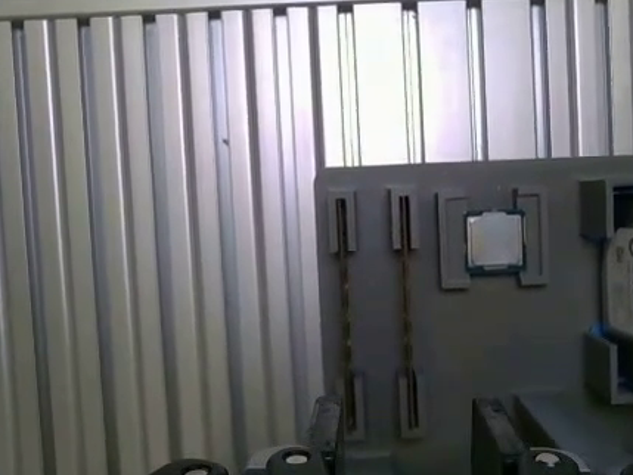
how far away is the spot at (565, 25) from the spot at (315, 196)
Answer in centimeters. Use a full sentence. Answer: Measured point to point, the spot at (315, 196) and the spot at (565, 25) are 18.7 centimetres apart.
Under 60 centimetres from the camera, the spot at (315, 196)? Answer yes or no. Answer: yes
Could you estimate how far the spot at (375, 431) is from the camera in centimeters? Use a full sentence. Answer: Seen from the camera, the spot at (375, 431) lies at a depth of 35.6 centimetres.
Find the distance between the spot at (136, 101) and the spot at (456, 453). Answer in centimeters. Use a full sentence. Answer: The spot at (136, 101) and the spot at (456, 453) sit about 29.2 centimetres from each other.
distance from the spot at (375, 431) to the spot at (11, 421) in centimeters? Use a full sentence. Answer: A string stretched from the spot at (375, 431) to the spot at (11, 421) would measure 22.8 centimetres.
